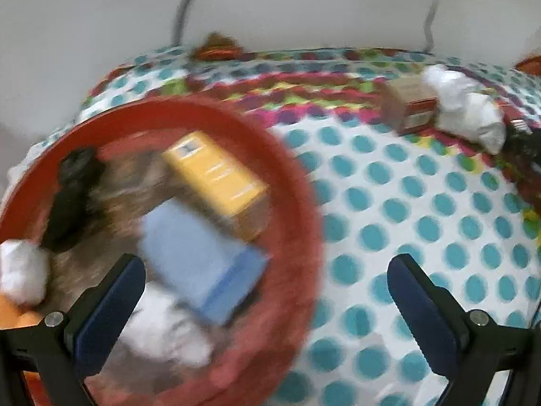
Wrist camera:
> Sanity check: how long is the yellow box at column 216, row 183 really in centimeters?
9.7 centimetres
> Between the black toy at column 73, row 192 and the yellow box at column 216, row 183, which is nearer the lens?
the yellow box
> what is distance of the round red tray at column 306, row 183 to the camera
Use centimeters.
20.9 centimetres
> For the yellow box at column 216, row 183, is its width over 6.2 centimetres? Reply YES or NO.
NO
